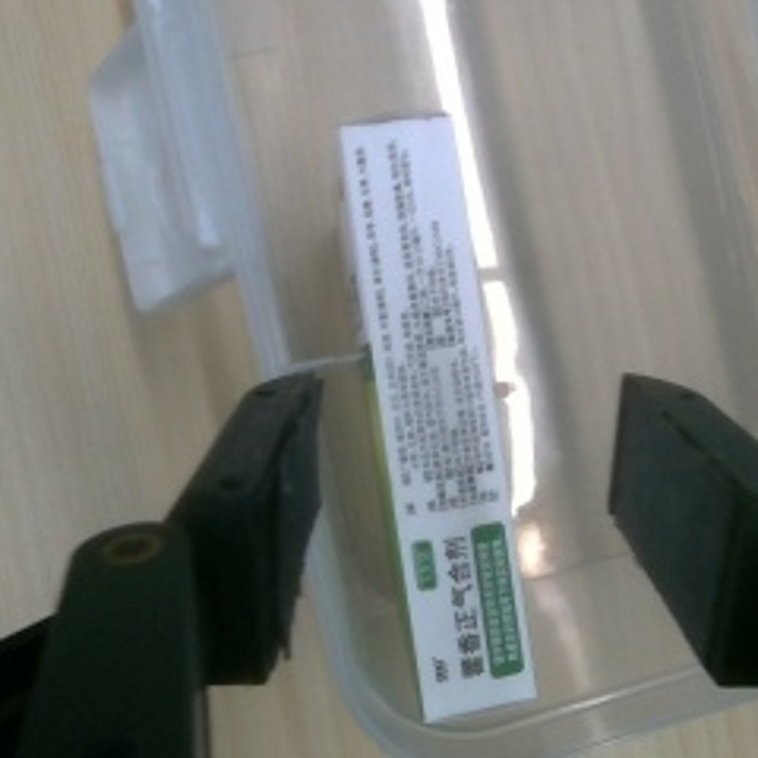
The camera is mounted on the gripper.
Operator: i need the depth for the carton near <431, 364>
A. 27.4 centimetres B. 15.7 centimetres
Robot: B. 15.7 centimetres
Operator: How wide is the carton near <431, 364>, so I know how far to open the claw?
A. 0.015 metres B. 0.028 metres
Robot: B. 0.028 metres
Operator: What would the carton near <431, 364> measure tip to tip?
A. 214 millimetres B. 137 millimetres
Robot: B. 137 millimetres
